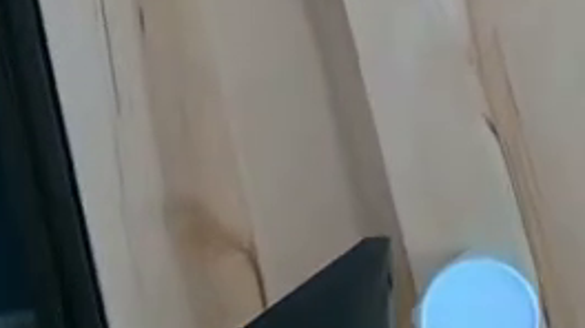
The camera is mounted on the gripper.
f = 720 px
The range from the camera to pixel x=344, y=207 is 8.7 in.
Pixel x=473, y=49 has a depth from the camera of 8.4 in.
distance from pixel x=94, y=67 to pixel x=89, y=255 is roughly 2.3 in
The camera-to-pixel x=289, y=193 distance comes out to 8.9 in.
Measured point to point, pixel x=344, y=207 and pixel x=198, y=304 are 2.1 in apart.
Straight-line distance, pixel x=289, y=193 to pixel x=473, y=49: 2.8 in.
